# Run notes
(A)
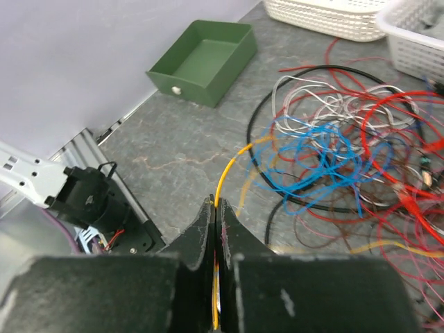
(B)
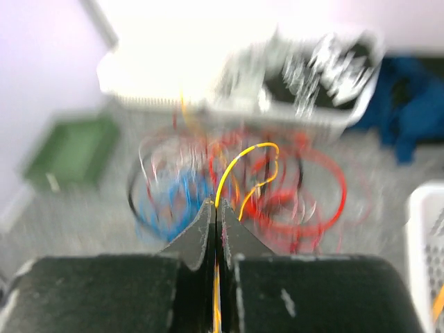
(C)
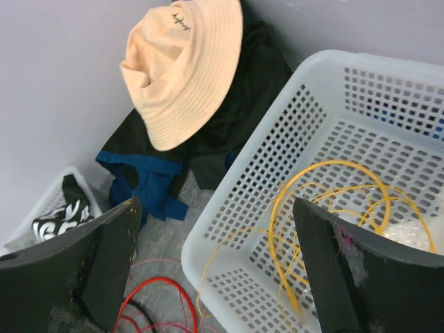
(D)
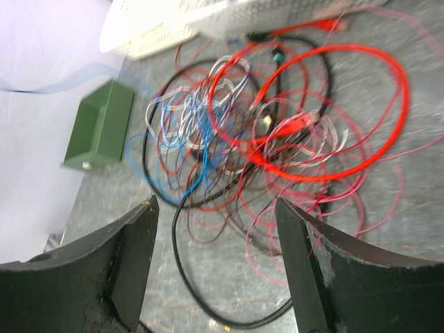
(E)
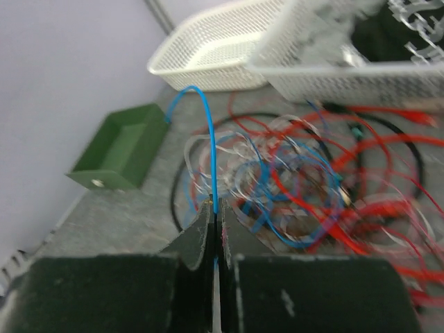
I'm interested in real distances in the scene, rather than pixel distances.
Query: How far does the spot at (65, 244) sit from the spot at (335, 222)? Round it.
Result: 0.54 m
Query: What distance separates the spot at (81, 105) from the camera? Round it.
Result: 0.69 m
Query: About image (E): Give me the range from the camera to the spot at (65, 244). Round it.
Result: 0.57 m
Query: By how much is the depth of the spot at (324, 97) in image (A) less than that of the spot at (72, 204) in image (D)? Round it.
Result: 0.30 m
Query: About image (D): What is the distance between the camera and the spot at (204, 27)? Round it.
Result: 0.42 m
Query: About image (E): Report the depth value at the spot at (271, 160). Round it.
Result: 0.42 m
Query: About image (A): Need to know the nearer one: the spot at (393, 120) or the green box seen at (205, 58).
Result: the spot at (393, 120)
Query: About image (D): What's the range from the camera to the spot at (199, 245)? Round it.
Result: 0.39 m
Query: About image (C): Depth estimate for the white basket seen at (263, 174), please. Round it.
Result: 0.39 m
